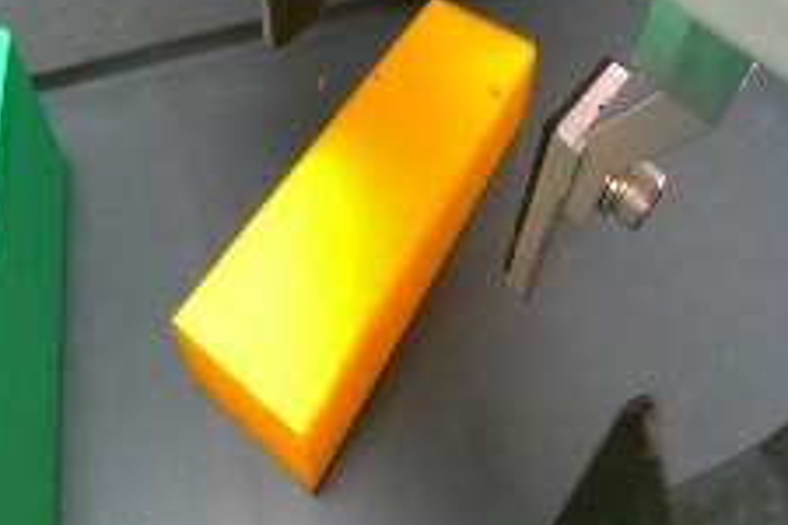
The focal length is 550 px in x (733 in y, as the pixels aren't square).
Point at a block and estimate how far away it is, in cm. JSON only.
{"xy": [299, 320], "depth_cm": 15.7}
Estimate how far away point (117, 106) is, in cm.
25.1
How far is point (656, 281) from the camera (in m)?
0.201
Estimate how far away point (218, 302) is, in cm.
16.0
